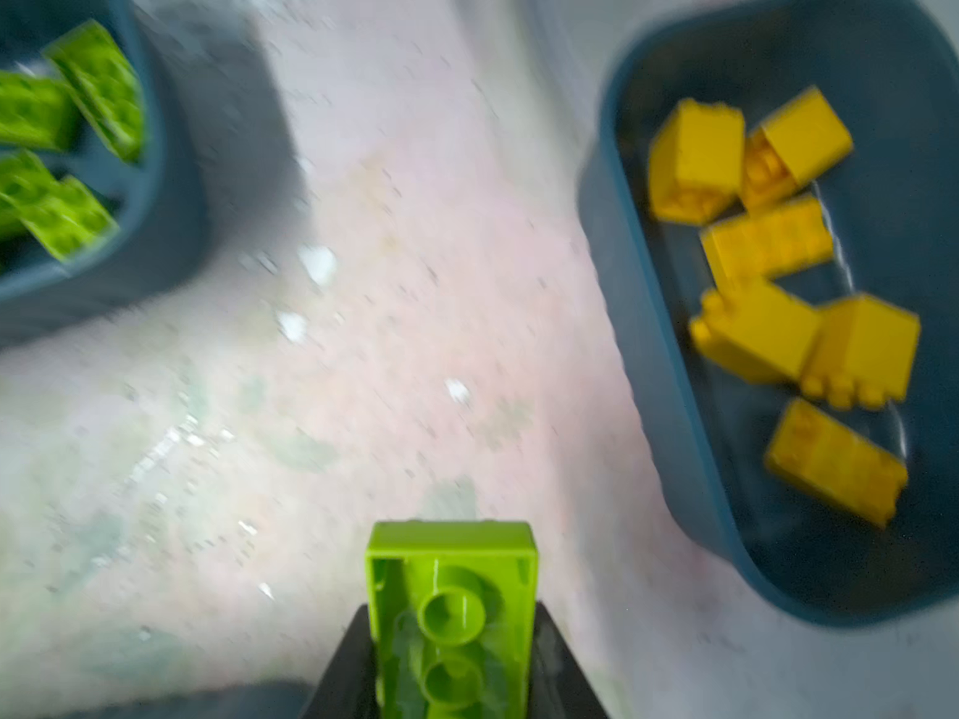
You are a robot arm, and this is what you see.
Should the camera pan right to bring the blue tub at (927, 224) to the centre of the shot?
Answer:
yes
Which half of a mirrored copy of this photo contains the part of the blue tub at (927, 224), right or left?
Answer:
left
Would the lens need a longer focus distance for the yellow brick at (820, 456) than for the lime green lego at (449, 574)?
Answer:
yes
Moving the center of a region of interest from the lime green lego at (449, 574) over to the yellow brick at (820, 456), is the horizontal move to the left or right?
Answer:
right
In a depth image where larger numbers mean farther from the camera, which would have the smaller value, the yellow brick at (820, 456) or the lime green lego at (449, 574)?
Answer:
the lime green lego
